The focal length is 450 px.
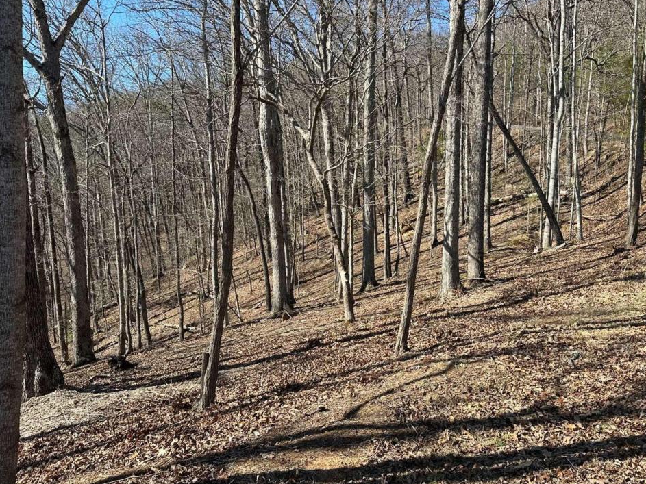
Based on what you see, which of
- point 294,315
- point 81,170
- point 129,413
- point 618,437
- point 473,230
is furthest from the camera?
point 81,170

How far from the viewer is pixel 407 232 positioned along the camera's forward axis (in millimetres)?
20093

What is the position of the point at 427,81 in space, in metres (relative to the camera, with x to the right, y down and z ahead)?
(3.57, -5.49, 14.93)

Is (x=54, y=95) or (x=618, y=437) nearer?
(x=618, y=437)

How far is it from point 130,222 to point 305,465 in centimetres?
1293

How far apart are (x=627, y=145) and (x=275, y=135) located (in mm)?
20001

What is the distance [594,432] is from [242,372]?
4.77 m

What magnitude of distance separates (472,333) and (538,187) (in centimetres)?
585

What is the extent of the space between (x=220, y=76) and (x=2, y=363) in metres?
10.8

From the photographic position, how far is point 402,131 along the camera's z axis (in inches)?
664

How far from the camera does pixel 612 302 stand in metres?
6.62

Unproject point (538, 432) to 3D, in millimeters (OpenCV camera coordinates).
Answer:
(1941, 1714, 3892)

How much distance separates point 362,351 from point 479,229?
3.70m

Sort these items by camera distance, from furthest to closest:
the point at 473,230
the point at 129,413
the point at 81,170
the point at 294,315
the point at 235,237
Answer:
1. the point at 235,237
2. the point at 81,170
3. the point at 294,315
4. the point at 473,230
5. the point at 129,413

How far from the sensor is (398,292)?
1065 centimetres

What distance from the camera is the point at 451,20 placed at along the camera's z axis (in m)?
6.25

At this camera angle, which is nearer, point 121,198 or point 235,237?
point 121,198

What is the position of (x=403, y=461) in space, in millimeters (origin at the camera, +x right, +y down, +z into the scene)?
(690, 1874, 3772)

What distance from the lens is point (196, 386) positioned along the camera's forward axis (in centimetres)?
671

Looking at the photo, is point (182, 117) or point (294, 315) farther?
point (182, 117)

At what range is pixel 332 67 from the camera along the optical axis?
7580mm

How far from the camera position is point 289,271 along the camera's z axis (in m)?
17.9

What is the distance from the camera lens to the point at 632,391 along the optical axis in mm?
4218
